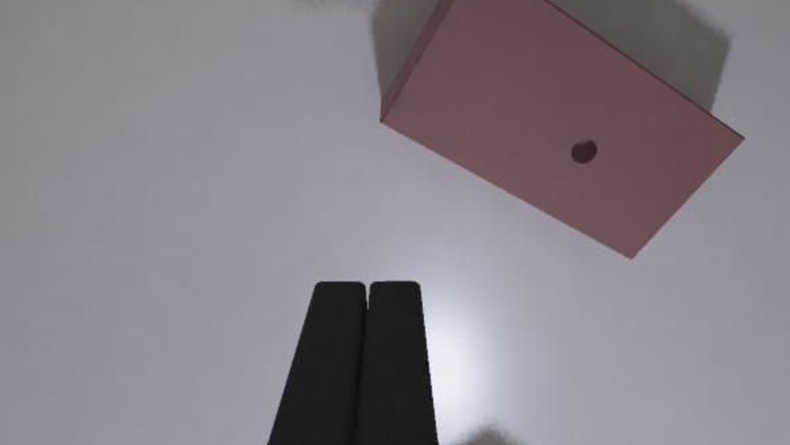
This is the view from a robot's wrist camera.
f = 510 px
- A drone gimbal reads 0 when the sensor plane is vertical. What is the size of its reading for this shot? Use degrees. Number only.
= 59
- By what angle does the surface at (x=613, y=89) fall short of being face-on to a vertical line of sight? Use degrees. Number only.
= 0
